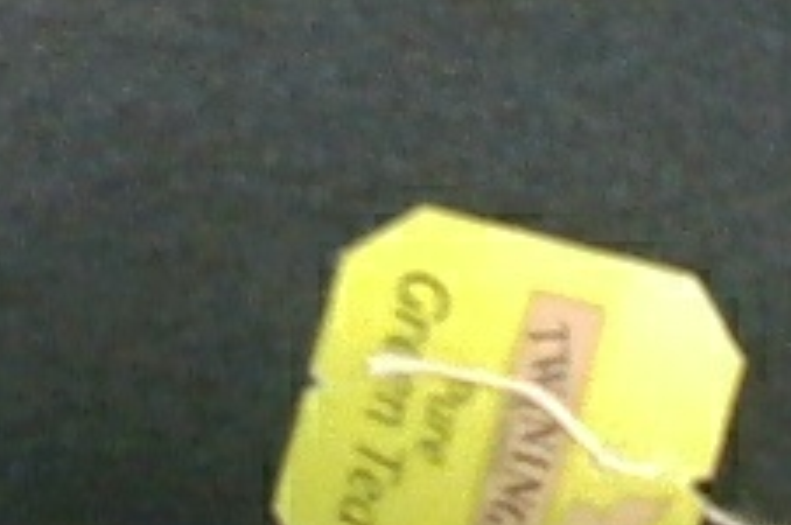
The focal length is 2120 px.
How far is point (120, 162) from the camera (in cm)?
14.8
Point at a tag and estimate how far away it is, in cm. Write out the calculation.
Position in the image: (439, 509)
Edge pixels: (311, 388), (689, 490)
Apparent span = sqrt((689 - 311)^2 + (490 - 388)^2) = 392 px
Physical span ≈ 2.7 cm
Depth = focal length * physical span / apparent span = 2120 * 2.7 / 392 = 14.6 cm
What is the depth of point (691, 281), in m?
0.147
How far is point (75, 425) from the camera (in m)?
0.148
